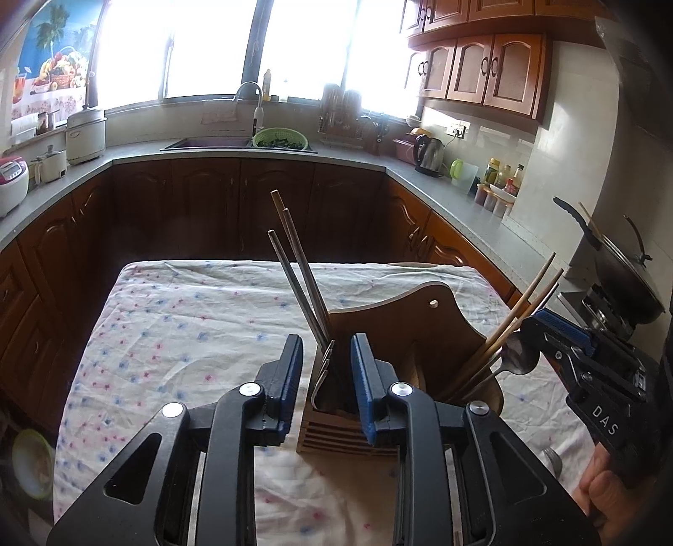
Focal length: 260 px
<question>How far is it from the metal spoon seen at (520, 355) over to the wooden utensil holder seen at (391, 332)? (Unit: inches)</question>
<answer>about 4.1 inches</answer>
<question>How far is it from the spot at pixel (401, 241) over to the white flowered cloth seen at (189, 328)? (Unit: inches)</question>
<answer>about 37.9 inches</answer>
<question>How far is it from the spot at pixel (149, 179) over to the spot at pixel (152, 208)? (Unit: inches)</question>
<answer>about 6.2 inches</answer>
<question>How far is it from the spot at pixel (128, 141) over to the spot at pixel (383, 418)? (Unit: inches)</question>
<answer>about 82.8 inches</answer>
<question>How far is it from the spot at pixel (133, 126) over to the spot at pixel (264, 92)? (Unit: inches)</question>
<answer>about 38.3 inches</answer>
